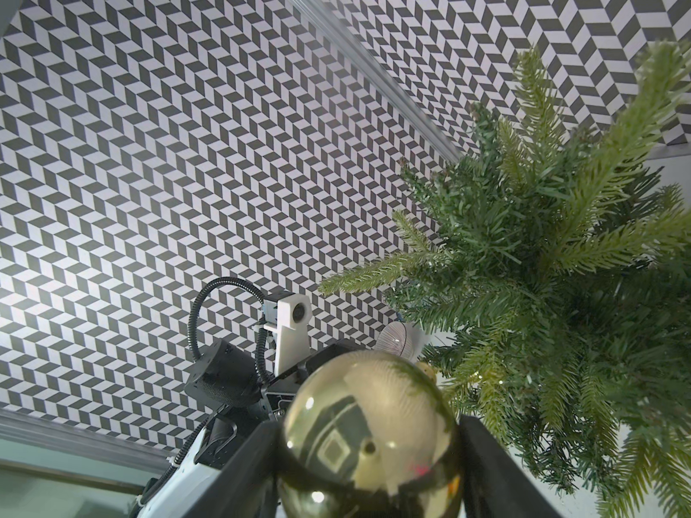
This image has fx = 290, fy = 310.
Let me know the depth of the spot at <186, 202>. approximately 62.8 centimetres
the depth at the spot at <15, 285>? approximately 54.7 centimetres
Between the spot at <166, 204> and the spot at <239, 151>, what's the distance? approximately 18.9 centimetres
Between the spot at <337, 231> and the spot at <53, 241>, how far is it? approximately 59.3 centimetres
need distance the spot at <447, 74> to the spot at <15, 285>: approximately 94.3 centimetres
